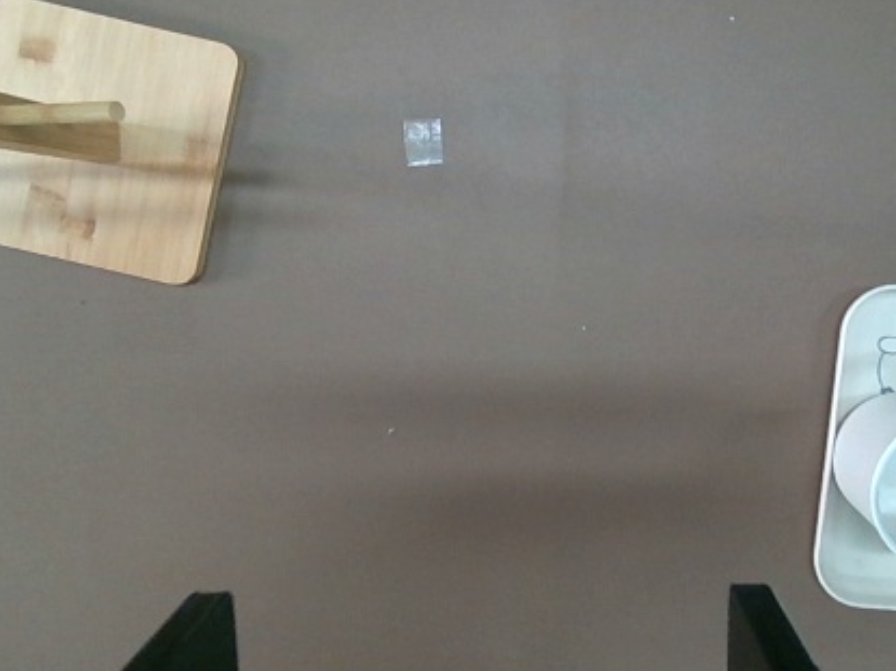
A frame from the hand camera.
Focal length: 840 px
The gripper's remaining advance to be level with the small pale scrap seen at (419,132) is 39.6cm.
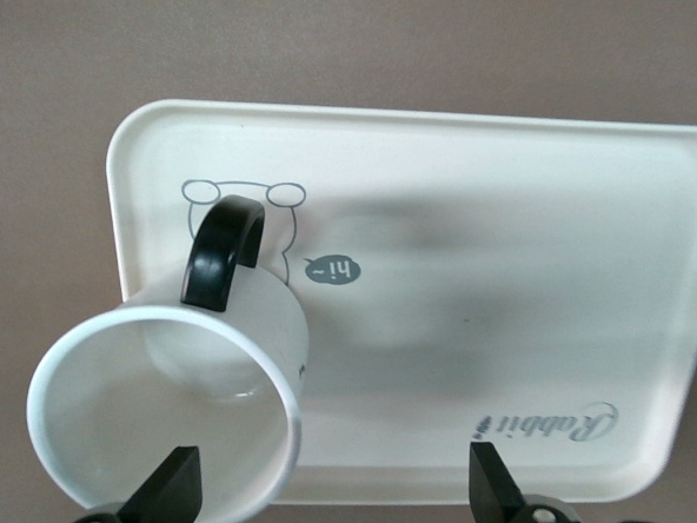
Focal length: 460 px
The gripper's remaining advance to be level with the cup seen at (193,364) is 8.3cm.
